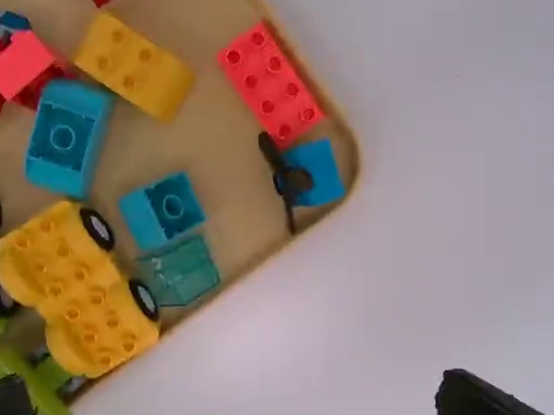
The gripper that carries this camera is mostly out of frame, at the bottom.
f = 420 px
> Is the fingertip distance to the broad yellow studded block at x=143, y=72 shorter than 8 centimetres? True or false?
false
> What three-part shift, in the hand's frame, reaches the blue block at x=70, y=129 in centimeters? Write numbers in words.
left nine centimetres / up three centimetres / forward sixteen centimetres
> What's the forward offset of the coral-red studded block at x=255, y=64 from the fingertips along the tool axis in centimeters? Write numbers in words.
eighteen centimetres
> How do I reposition the tool tip sideways and up or down so it's aimed at the coral-red studded block at x=255, y=64 in centimeters? Write numbers in words.
right one centimetre / up six centimetres
